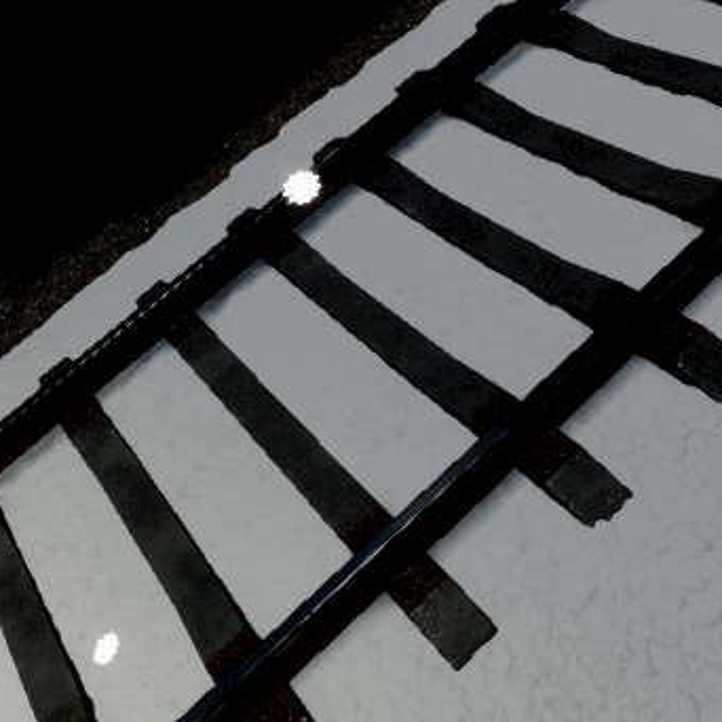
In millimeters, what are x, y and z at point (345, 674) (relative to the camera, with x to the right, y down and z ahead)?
(-65, 1242, 2595)

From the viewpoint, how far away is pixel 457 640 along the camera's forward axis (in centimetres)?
253

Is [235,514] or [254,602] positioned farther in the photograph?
[235,514]

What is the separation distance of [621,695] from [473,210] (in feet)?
8.57

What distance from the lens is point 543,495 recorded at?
2.79 metres

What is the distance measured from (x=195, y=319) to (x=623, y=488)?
2.47 metres

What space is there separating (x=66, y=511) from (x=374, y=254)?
221 cm

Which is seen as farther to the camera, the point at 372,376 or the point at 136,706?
the point at 372,376

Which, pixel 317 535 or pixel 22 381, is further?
pixel 22 381

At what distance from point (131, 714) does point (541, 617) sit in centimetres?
178

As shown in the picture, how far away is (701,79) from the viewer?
3.87m

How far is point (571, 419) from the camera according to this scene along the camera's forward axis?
9.64 ft

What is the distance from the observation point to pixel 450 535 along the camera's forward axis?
2.81m

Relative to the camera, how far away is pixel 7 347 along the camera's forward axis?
4.76m

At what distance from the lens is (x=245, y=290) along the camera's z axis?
4097 millimetres

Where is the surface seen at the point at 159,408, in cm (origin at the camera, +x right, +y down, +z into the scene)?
(-114, 27, 378)

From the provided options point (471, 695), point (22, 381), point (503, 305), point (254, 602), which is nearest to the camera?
point (471, 695)

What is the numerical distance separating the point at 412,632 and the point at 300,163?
3261 millimetres

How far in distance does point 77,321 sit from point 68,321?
0.28 ft

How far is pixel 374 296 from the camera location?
12.4 ft

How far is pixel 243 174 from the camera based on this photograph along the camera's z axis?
5017mm

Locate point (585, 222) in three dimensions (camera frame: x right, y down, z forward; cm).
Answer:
(117, -72, 361)

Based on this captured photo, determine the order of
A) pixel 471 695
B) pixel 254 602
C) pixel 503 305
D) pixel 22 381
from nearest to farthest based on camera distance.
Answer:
pixel 471 695 → pixel 254 602 → pixel 503 305 → pixel 22 381
